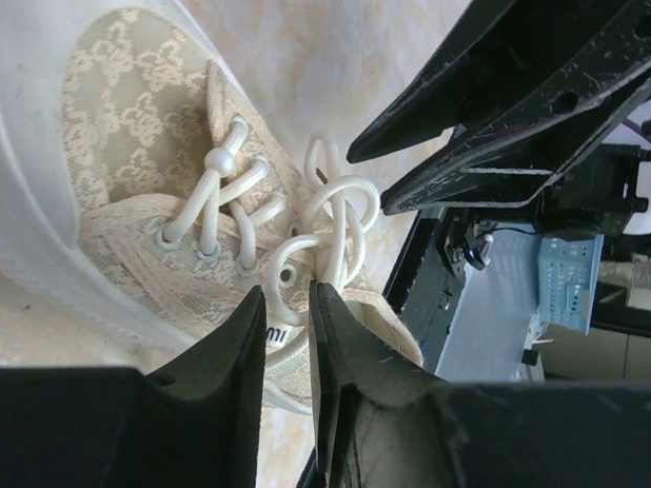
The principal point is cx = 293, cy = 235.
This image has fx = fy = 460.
Please report the offset of the shoe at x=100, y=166 from the fingertips as a signed x, y, z triple in centimetres along the camera axes x right, y down, z forward.
(-5.3, -3.8, -2.4)
